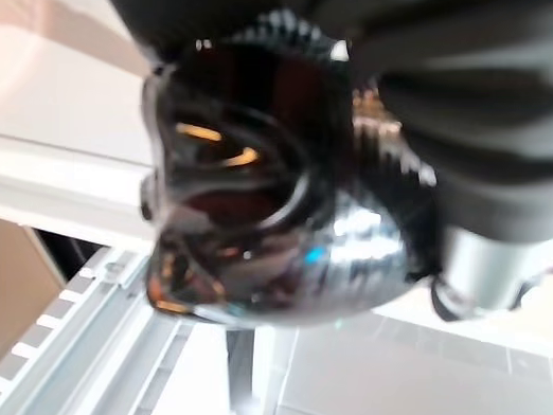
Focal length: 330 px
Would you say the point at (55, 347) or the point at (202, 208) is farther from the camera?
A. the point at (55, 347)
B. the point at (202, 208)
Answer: A. the point at (55, 347)
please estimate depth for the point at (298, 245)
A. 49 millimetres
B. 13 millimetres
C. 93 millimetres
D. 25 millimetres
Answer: C. 93 millimetres
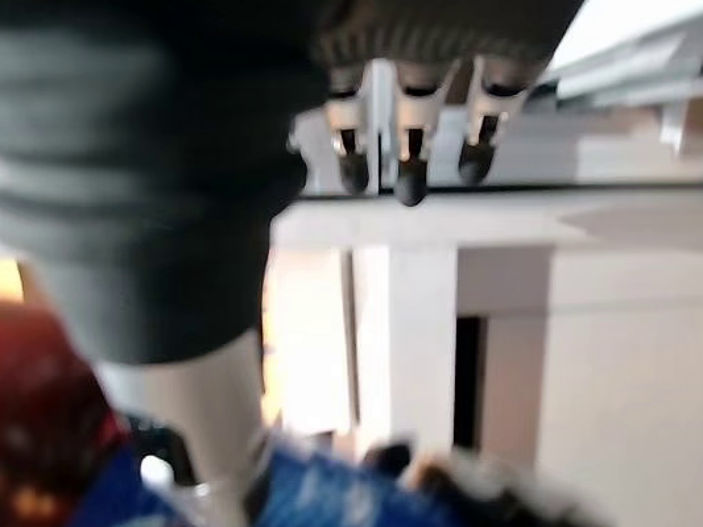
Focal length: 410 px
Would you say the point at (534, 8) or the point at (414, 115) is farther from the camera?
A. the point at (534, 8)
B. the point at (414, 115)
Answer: B. the point at (414, 115)
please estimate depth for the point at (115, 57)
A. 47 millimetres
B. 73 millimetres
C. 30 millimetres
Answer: A. 47 millimetres
